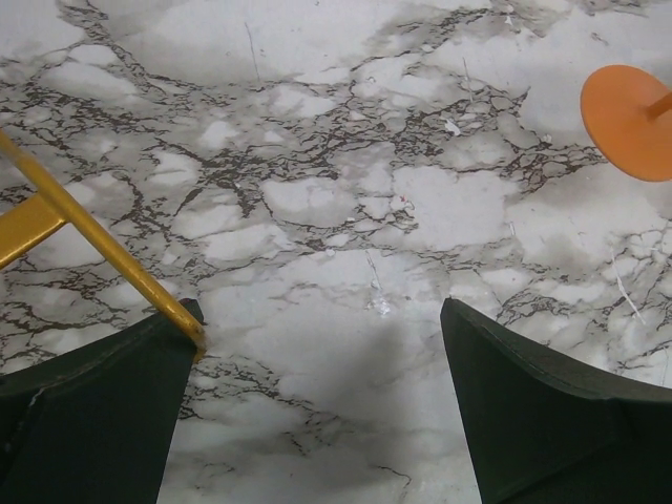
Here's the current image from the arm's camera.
1. Which is at less depth: the point at (47, 439) or the point at (469, 106)?
(1) the point at (469, 106)
(2) the point at (47, 439)
2
2. Which is at less depth: the point at (521, 93) or the point at (408, 193)?
(1) the point at (521, 93)
(2) the point at (408, 193)
2
3. Which is at less depth: the point at (588, 84) or the point at (221, 35)?
(1) the point at (221, 35)
(2) the point at (588, 84)
1
4. How far from the point at (47, 439) is the point at (221, 35)?
(1) 1269 mm
(2) 344 mm
(3) 661 mm
(4) 179 mm
4
5. Judging from the image, how far is the point at (496, 229) from the point at (408, 193)?
(1) 11 mm
(2) 6 mm
(3) 46 mm
(4) 23 mm
3
